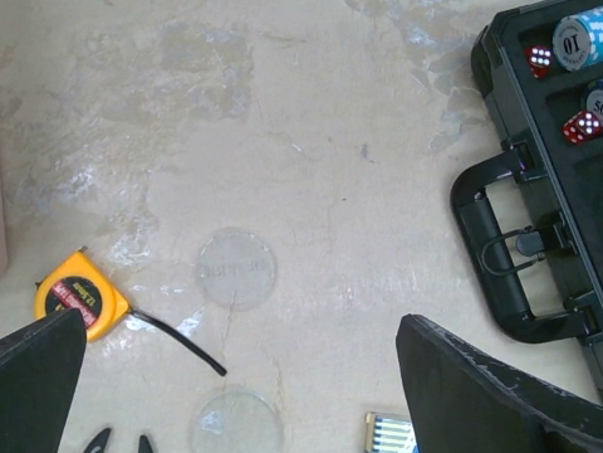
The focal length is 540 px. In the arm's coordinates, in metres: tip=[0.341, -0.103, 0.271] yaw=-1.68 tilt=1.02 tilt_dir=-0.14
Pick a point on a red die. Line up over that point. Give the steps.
Red die: at (583, 128)
Going straight down, the gripper lands at: (240, 328)
Error right in the picture ≈ 0.246 m
Error up in the picture ≈ 0.142 m
Picture right, in the arm's axes = (cos(yaw), sin(yaw)) = (cos(-1.68), sin(-1.68)) = (-0.109, -0.994)
Picture up, in the arm's axes = (-sin(yaw), cos(yaw)) = (0.994, -0.109)
Move = error right × picture right + error up × picture up = 0.246 × (-0.109, -0.994) + 0.142 × (0.994, -0.109) = (0.114, -0.260) m
Goal = tip + move = (0.341, -0.103) + (0.114, -0.260) = (0.455, -0.363) m
Distance to move = √(0.114² + (-0.260)²) = 0.284 m
Lined up to begin with (within 0.02 m)? 0.284 ≥ 0.02, so no
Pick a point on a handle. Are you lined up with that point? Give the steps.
Handle: at (560, 325)
Going straight down, the gripper lands at: (240, 328)
Error right in the picture ≈ 0.227 m
Error up in the picture ≈ 0.002 m
Picture right, in the arm's axes = (cos(yaw), sin(yaw)) = (cos(-1.68), sin(-1.68)) = (-0.109, -0.994)
Picture up, in the arm's axes = (-sin(yaw), cos(yaw)) = (0.994, -0.109)
Move = error right × picture right + error up × picture up = 0.227 × (-0.109, -0.994) + 0.002 × (0.994, -0.109) = (-0.023, -0.226) m
Goal = tip + move = (0.341, -0.103) + (-0.023, -0.226) = (0.318, -0.329) m
Distance to move = √((-0.023)² + (-0.226)²) = 0.227 m
Lined up (within 0.02 m)? 0.227 ≥ 0.02, so no
